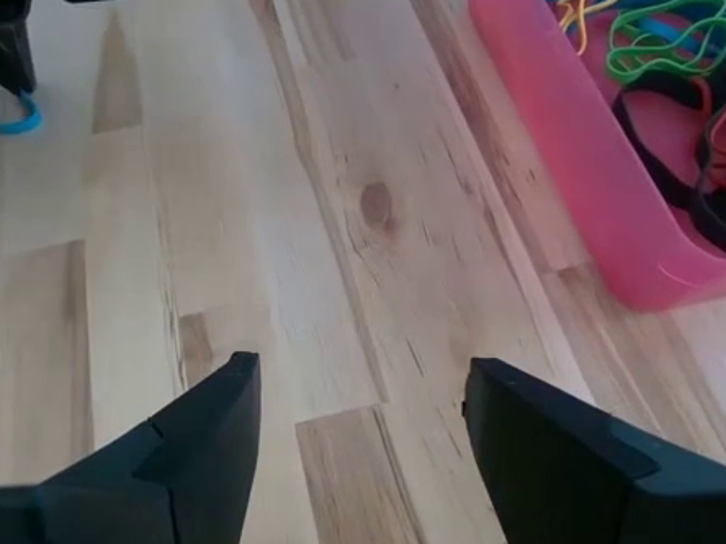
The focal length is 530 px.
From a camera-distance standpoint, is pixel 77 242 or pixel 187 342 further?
pixel 77 242

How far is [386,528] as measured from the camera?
0.213 m

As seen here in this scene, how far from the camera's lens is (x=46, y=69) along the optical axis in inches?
12.41

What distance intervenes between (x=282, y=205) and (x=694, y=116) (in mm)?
237

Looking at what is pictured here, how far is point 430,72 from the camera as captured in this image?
323 mm

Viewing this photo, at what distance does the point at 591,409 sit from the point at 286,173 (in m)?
0.231

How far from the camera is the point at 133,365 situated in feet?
0.778

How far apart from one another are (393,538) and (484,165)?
19.1cm

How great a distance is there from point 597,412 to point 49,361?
0.785ft

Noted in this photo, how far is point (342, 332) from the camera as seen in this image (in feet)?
0.815

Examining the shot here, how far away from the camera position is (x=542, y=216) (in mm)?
281

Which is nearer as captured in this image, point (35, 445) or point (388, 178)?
point (35, 445)

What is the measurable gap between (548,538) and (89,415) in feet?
0.696

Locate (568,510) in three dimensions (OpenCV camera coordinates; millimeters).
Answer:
(27, 32, 72)

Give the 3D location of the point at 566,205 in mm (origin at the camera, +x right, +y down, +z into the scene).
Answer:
(105, -35, 285)

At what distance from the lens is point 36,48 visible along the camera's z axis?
32.4 cm

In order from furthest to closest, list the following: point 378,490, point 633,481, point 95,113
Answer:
point 95,113, point 378,490, point 633,481

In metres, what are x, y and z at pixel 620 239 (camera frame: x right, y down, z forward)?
(0.112, -0.014, 0.242)

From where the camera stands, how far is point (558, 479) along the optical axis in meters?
0.074

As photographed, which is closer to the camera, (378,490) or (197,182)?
(378,490)

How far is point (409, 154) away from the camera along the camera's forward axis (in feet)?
0.969

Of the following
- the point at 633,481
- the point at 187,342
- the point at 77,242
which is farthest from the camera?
the point at 77,242

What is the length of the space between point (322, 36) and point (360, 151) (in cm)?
9.3
